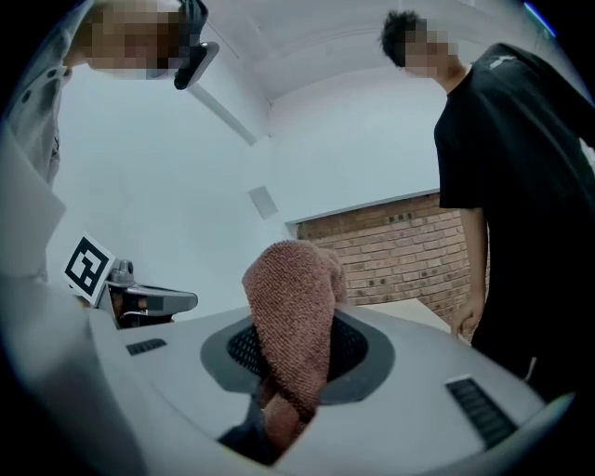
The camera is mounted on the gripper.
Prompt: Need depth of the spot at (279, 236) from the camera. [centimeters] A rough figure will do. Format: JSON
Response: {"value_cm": 103}

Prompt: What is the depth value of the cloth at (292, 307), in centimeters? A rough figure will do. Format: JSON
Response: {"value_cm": 7}

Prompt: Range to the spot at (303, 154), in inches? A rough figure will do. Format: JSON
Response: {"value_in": 41}

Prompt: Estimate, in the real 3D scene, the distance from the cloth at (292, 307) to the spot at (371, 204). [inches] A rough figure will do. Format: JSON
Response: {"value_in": 37}

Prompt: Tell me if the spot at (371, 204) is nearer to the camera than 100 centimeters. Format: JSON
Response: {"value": true}

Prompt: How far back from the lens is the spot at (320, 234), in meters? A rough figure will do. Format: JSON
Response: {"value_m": 1.07}

